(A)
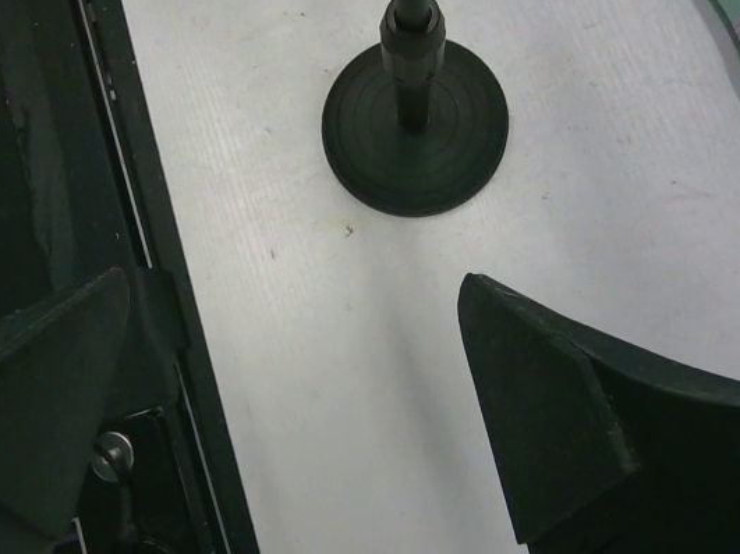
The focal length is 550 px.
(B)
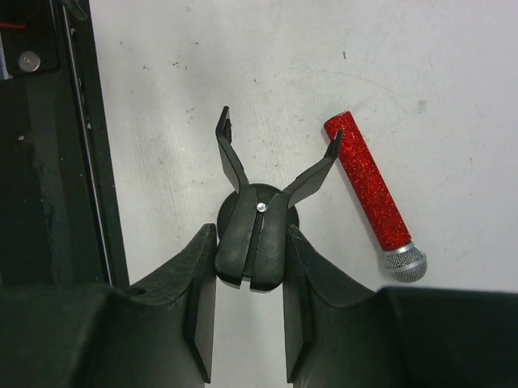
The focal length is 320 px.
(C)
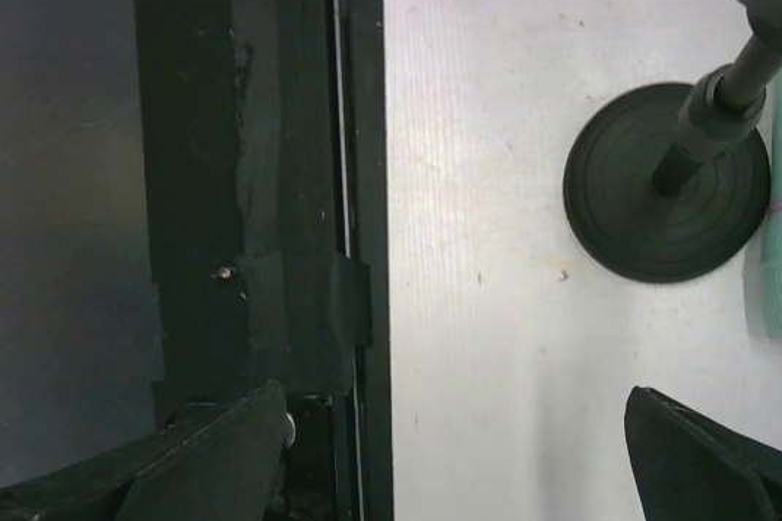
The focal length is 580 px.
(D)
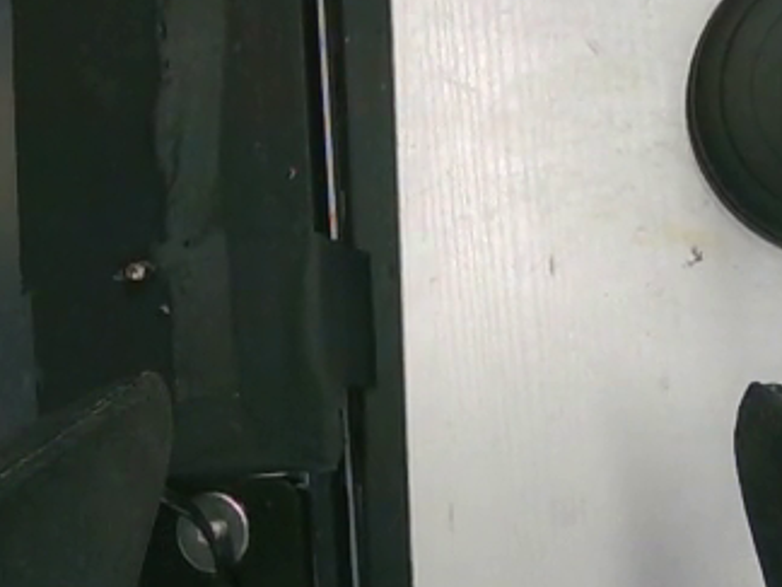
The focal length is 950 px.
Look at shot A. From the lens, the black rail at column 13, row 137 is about 38.7 cm away.
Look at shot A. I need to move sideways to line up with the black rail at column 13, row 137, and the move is 20.2 cm to the left.
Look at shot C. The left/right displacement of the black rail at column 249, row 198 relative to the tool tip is 13.5 cm to the left.
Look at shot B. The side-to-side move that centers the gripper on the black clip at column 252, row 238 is 0.1 cm to the right.
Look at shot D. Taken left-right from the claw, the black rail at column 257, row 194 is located 7.9 cm to the left.
